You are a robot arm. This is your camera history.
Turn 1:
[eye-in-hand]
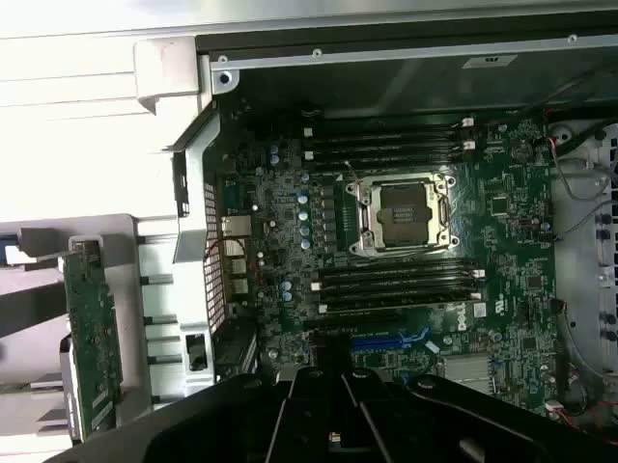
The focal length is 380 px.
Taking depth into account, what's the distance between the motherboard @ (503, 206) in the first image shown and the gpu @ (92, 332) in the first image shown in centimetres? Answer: around 37.7 cm
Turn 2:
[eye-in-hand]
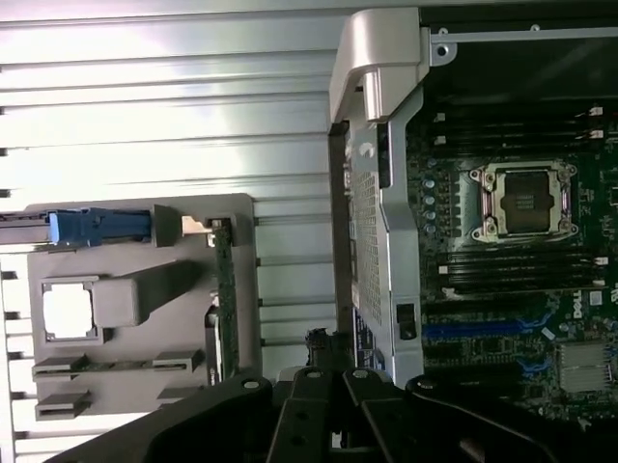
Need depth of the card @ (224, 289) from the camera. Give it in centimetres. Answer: around 29.8 cm
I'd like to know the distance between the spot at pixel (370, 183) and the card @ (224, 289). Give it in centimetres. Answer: around 14.1 cm
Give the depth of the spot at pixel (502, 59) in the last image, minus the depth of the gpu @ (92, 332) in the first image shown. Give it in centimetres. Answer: -7.5 cm
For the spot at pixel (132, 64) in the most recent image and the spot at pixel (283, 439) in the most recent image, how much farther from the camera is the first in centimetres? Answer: around 28.7 cm
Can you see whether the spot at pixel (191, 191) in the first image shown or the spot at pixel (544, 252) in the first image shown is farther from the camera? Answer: the spot at pixel (544, 252) in the first image shown
